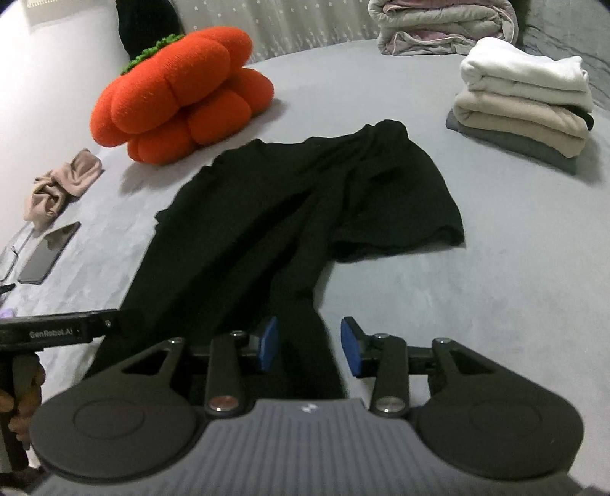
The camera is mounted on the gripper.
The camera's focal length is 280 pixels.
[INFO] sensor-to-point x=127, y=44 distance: 1.544 m
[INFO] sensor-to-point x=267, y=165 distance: 0.378 m
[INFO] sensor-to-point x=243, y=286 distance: 0.224 m
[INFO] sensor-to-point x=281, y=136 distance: 0.449 m
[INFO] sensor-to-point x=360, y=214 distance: 0.253 m
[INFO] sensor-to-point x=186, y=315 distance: 0.221 m
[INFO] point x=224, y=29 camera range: 0.406 m
